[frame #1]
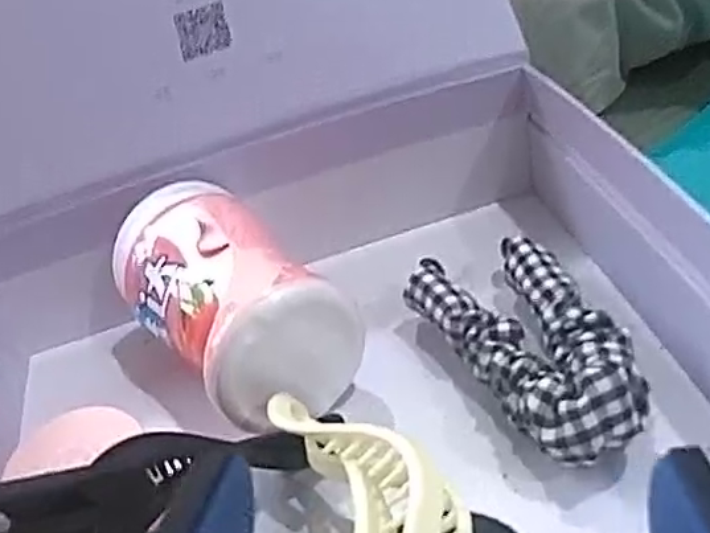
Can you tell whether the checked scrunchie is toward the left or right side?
Right.
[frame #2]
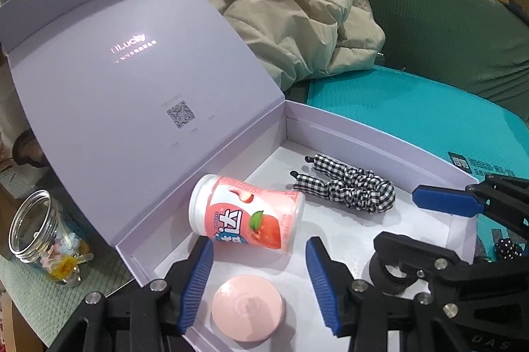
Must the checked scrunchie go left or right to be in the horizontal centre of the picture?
Left.
